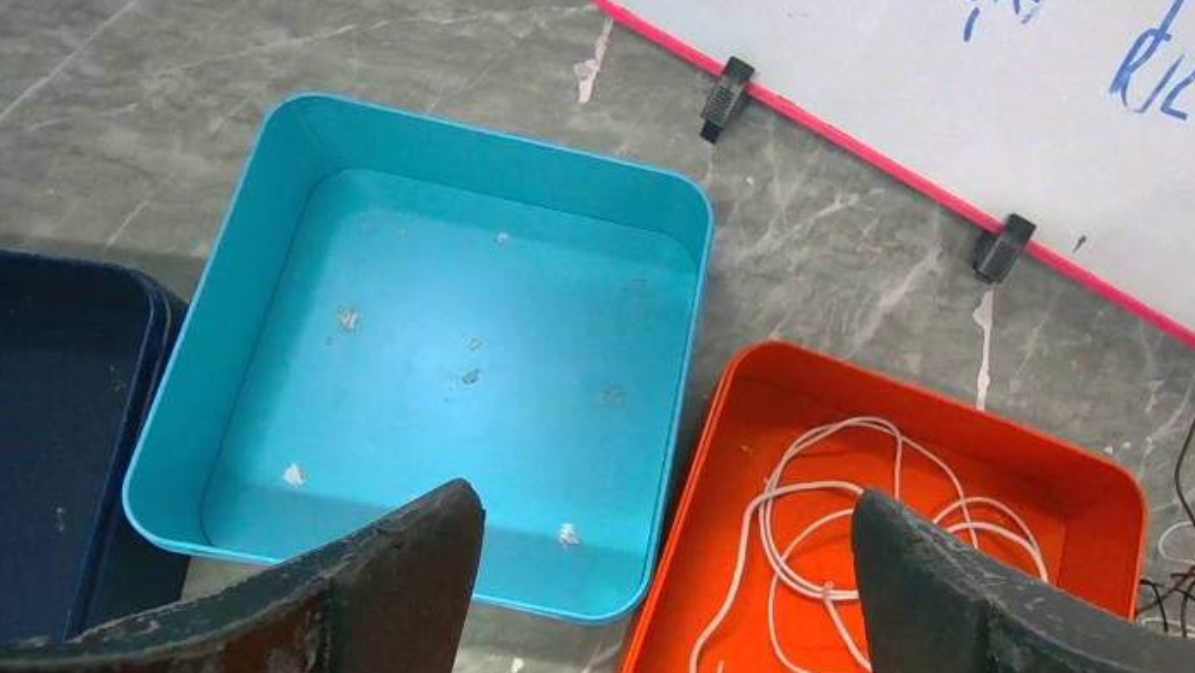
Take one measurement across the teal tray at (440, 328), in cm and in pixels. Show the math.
Real size ~ 19.4 cm
Edge pixels: (190, 311), (677, 408)
Size in pixels = sqrt((677 - 190)**2 + (408 - 311)**2) = 497 px
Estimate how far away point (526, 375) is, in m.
0.336
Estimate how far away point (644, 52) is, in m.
0.389
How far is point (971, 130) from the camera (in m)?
0.338
